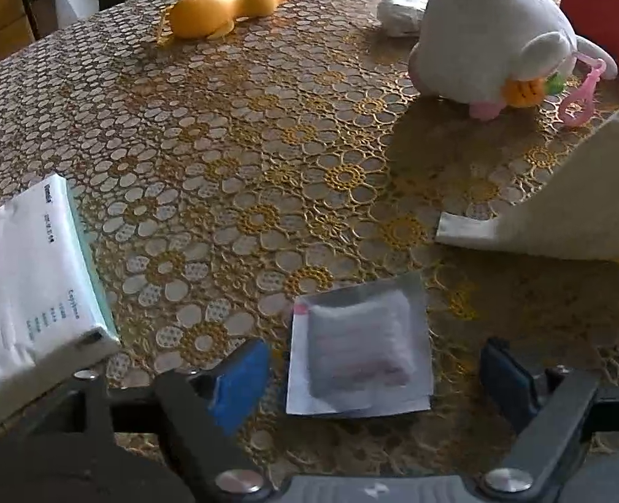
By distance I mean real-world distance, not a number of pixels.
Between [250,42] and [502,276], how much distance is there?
0.905ft

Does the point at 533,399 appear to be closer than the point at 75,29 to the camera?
Yes

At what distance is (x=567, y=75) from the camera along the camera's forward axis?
20.6 cm

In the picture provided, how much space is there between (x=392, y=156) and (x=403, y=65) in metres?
0.10

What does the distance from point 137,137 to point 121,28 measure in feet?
0.76

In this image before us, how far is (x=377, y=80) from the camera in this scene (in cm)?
28.2

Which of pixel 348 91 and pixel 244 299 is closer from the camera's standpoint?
pixel 244 299

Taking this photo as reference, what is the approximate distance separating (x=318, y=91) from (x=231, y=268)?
142mm

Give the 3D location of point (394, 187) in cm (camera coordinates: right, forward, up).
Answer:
(4.0, 21.5, 3.1)

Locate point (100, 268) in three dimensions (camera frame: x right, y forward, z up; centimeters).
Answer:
(-10.0, 20.2, -0.9)

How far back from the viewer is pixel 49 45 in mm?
420

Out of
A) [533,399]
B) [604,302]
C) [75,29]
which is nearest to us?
[533,399]

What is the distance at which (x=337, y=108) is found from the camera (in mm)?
264

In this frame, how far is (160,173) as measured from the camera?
242 millimetres

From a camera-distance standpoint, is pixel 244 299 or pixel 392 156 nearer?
pixel 244 299

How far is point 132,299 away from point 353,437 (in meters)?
0.11

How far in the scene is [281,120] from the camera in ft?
0.85

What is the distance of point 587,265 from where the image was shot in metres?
0.17

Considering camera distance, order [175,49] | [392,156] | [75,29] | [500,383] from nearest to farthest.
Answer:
[500,383]
[392,156]
[175,49]
[75,29]

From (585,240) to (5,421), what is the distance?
0.25 meters

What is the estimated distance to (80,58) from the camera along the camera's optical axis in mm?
373

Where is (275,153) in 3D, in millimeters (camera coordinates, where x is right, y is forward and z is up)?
(-19, 241, 52)

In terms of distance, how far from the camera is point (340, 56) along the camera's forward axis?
30.9cm
